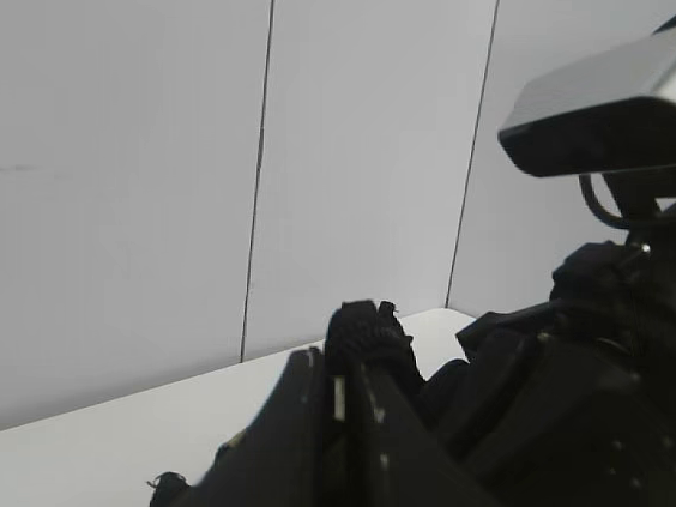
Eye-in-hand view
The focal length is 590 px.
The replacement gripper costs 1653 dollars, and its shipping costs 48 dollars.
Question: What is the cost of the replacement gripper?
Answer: 1653 dollars.

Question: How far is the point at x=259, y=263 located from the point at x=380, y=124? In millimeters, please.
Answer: 246 millimetres

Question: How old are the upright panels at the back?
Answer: The photo can't show their age.

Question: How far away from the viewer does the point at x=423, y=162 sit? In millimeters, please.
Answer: 851 millimetres

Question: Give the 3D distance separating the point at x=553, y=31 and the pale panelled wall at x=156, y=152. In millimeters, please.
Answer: 597 millimetres

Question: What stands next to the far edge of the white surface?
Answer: A pale wall with thin dark seams stands along the far edge of the white surface.

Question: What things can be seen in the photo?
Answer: A pale surface, pale upright panels, dark robot or gripper parts and some dark objects behind them.

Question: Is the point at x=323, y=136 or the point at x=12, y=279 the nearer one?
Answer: the point at x=12, y=279

